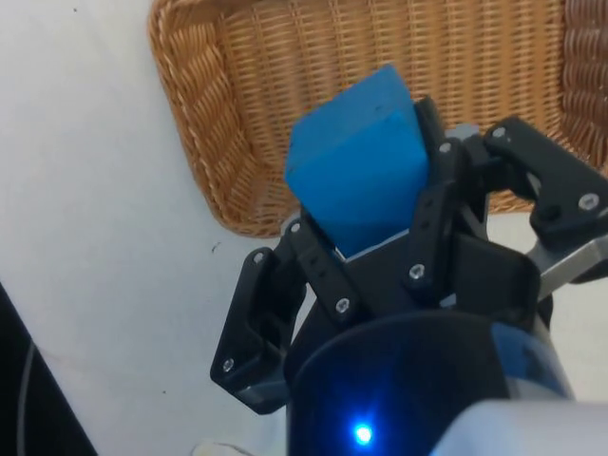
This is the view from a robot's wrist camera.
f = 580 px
- pixel <271, 70> observed depth (cm): 42.1
- farther object (pixel <312, 107> | pixel <95, 287>): pixel <95, 287>
- pixel <208, 246> depth (from camera) (cm): 53.1
- pixel <285, 106> range from camera (cm): 43.6
